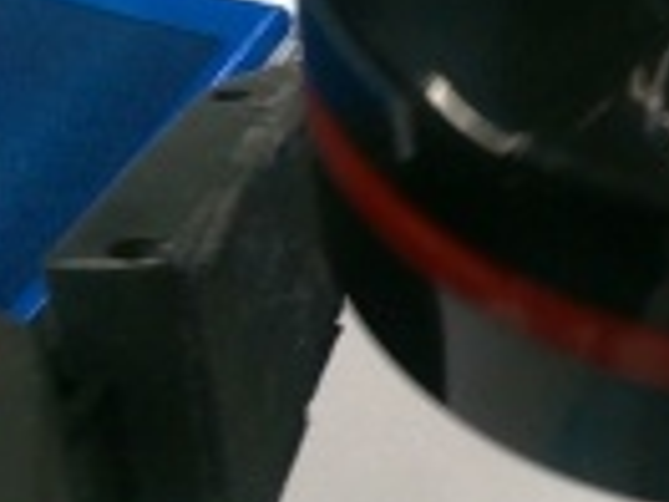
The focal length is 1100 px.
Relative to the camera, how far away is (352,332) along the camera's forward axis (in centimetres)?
16.7

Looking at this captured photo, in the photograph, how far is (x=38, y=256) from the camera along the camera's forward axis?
170mm

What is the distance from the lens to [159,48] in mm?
191

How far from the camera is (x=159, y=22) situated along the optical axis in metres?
0.194

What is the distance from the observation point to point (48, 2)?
0.203 meters

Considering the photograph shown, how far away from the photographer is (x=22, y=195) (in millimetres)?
178

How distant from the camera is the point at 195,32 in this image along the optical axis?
7.54 inches

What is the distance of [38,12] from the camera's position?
0.202 m
